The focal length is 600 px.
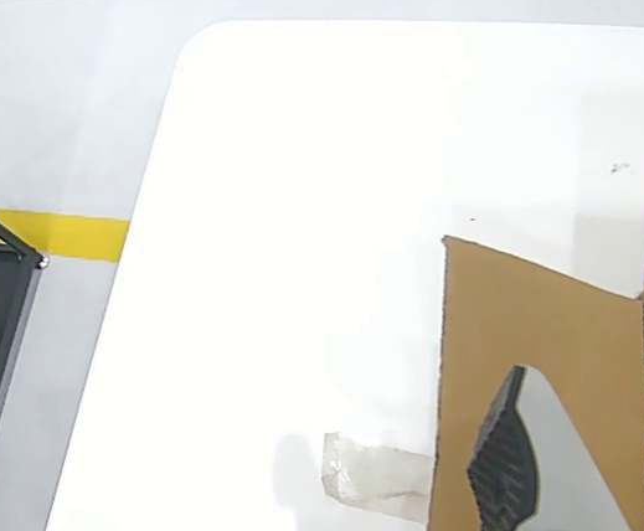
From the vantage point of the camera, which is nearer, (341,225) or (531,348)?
(531,348)

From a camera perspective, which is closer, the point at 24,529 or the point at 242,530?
the point at 242,530

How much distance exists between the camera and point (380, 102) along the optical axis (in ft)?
1.82

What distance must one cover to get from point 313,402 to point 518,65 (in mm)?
333

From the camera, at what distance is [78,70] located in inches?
53.58

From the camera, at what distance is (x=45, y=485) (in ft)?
3.35

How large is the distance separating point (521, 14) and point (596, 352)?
3.923ft

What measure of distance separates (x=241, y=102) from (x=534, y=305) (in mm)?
376

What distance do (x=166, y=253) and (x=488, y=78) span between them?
31.0 cm

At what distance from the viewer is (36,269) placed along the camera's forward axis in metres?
1.18

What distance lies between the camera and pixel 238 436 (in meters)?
0.45

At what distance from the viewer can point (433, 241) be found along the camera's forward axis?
1.662ft

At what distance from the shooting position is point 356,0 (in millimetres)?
1370

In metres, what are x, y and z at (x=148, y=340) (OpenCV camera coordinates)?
(-0.144, 0.062, 0.485)

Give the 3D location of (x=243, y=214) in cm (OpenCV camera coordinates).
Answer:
(-6.7, -4.5, 52.4)

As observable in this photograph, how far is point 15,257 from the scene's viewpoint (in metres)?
1.13

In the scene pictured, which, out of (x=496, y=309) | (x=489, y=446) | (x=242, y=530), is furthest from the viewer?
(x=242, y=530)

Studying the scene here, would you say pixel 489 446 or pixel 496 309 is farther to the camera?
pixel 496 309

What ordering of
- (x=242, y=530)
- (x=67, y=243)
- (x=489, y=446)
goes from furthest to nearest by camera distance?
(x=67, y=243) > (x=242, y=530) > (x=489, y=446)

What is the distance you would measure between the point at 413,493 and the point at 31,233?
1.07 metres

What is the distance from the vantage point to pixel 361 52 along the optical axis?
1.889 feet

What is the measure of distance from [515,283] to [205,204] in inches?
12.72

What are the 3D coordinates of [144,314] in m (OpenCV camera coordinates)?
(-0.150, 0.041, 0.494)
